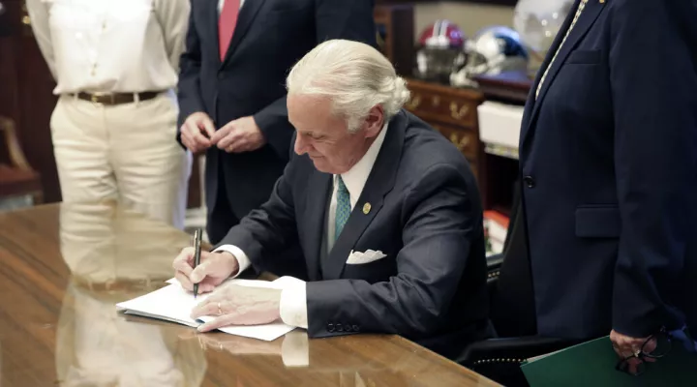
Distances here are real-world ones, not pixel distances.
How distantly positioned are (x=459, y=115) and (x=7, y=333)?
2.80 metres

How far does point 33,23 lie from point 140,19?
500mm

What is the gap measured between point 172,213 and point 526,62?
1.89 metres

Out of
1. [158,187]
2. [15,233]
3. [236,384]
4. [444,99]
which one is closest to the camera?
[236,384]

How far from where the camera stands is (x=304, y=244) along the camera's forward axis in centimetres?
226

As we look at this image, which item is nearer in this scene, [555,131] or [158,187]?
[555,131]

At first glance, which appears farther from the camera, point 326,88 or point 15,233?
point 15,233

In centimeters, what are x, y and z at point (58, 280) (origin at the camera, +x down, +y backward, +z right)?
(20, -223, -68)

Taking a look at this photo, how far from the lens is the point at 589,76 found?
6.17ft

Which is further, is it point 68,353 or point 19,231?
point 19,231

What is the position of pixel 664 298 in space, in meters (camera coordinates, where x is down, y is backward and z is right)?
(0.20, -1.86, 0.62)

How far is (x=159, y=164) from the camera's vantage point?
3172 millimetres

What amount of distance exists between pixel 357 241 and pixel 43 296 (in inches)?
28.1

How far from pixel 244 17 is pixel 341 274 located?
3.38ft

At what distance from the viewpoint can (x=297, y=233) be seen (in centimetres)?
245

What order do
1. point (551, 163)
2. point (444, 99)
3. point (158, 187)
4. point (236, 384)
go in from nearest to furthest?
1. point (236, 384)
2. point (551, 163)
3. point (158, 187)
4. point (444, 99)

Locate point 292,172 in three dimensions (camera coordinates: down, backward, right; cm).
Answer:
(-5, -236, -14)

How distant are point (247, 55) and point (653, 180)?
4.58ft

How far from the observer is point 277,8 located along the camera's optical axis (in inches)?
109

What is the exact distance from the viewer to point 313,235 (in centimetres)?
221

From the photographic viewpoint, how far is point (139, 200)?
10.4 feet

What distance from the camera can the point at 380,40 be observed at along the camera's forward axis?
4984mm

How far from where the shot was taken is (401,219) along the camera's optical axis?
2.04 m
